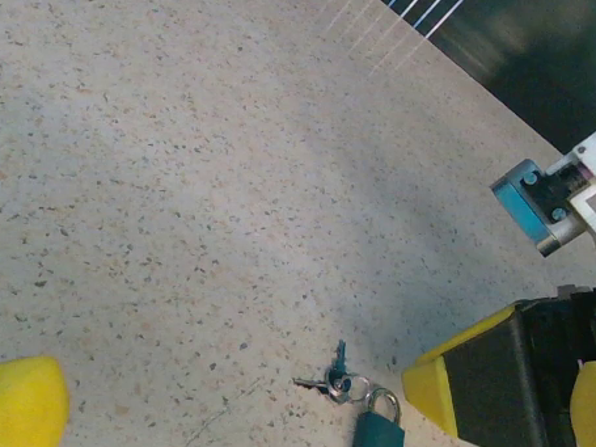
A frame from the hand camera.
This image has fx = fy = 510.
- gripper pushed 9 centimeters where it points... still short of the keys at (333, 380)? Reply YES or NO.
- YES
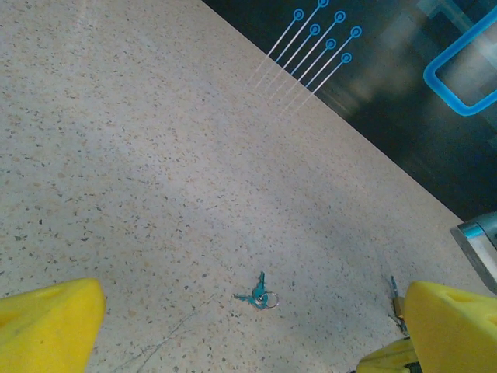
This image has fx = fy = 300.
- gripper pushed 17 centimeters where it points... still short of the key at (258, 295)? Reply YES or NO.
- NO
